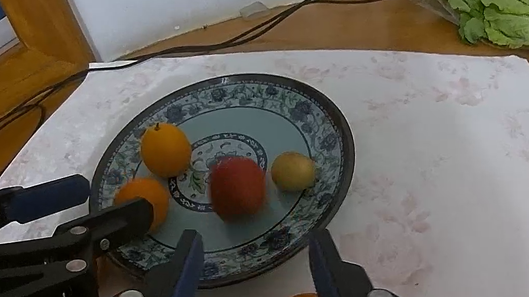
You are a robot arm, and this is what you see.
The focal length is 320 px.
Which side should I shove the white floral cloth at (496, 195) from, right or left, so it slides out of the frame across the closer side edge? -> Left
If I poke the white floral cloth at (496, 195) on its left side, will it slide toward the centre of the photo? -> No
